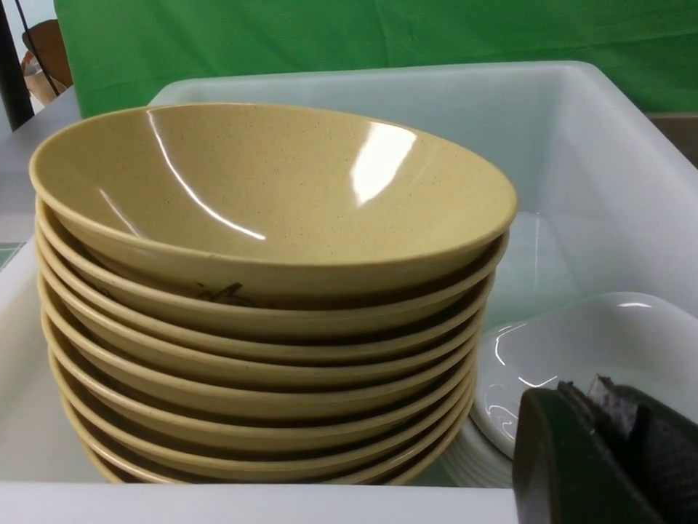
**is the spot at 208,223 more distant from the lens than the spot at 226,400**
Yes.

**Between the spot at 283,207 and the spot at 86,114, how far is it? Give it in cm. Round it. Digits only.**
41

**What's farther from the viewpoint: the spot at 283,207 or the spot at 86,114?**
spot at 86,114

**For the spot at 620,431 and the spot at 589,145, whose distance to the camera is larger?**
spot at 589,145

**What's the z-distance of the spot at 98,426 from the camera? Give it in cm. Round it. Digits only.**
26

